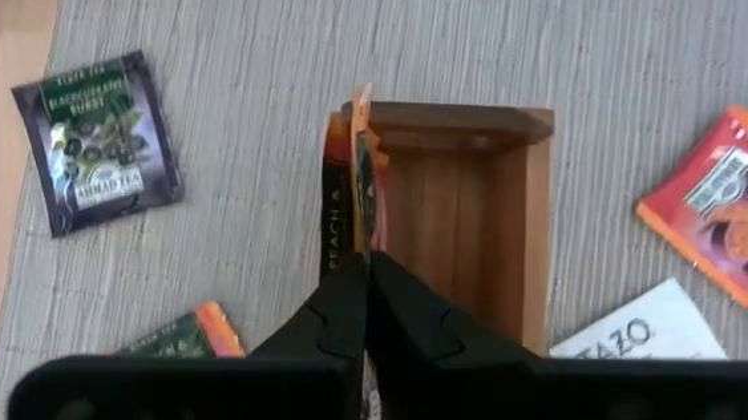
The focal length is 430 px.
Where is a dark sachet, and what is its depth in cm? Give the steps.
Pixel: (98, 142)
Opposite edges: (77, 68), (119, 217)
Size in pixels = √((119 - 77)² + (217 - 68)²) = 155 px
Actual size ≈ 7.6 cm
Depth = focal length × actual size / size in pixels = 430 × 7.6 / 155 = 21.1 cm
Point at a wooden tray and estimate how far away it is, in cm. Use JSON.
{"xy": [469, 208], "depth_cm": 19.4}
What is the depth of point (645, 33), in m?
0.201
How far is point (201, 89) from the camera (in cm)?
21.0
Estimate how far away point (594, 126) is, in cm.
19.8
